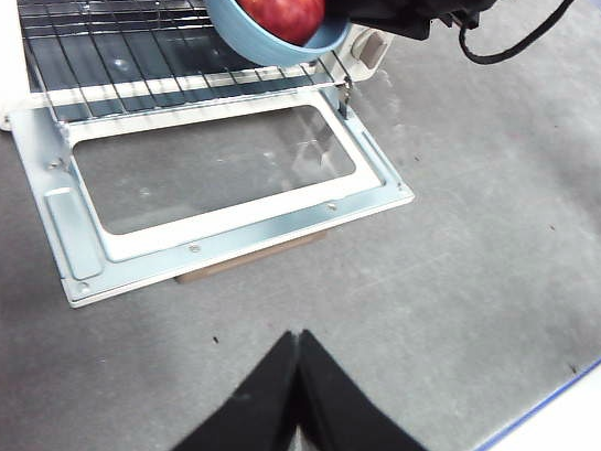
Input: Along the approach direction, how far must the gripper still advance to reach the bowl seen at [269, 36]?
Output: Approximately 29 cm.
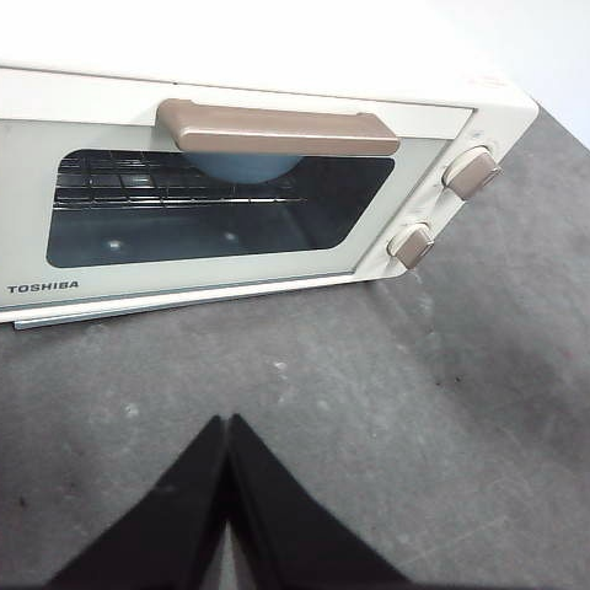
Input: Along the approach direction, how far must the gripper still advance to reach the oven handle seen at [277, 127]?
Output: Approximately 18 cm.
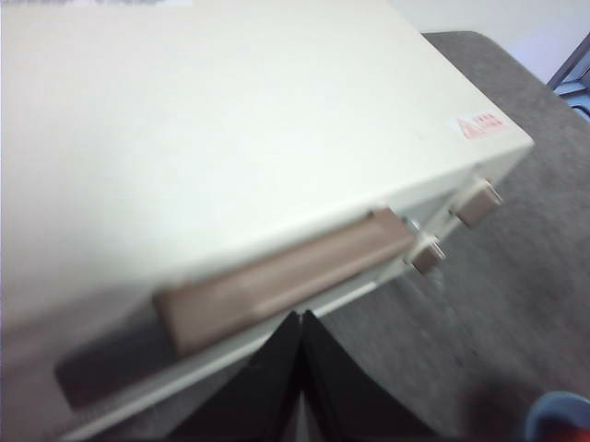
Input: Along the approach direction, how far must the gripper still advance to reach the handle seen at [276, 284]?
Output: Approximately 6 cm.
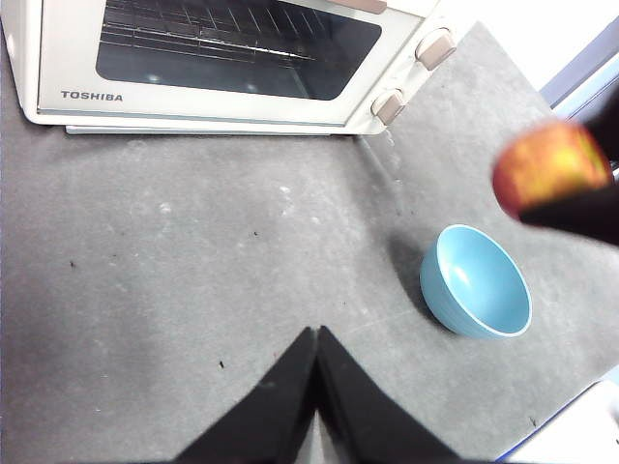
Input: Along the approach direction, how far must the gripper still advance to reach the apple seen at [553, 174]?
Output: Approximately 10 cm.
